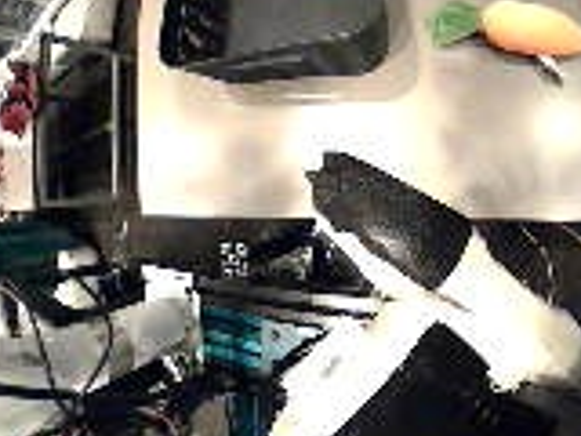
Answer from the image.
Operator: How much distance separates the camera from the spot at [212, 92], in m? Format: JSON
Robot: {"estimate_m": 0.451}
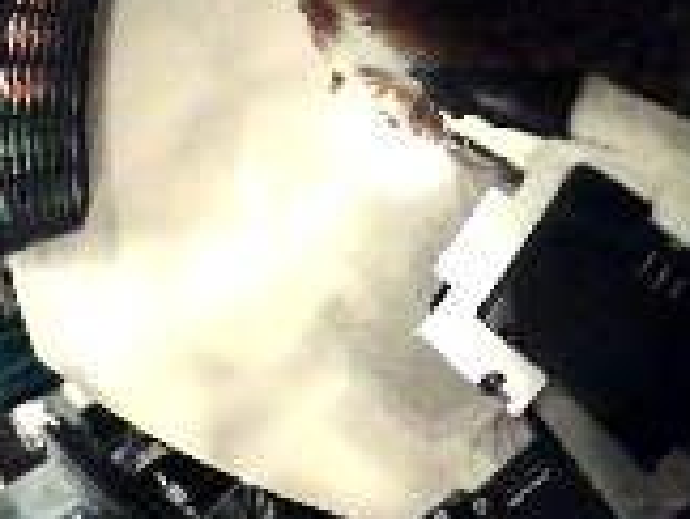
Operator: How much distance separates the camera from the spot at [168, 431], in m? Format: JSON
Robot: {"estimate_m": 0.228}
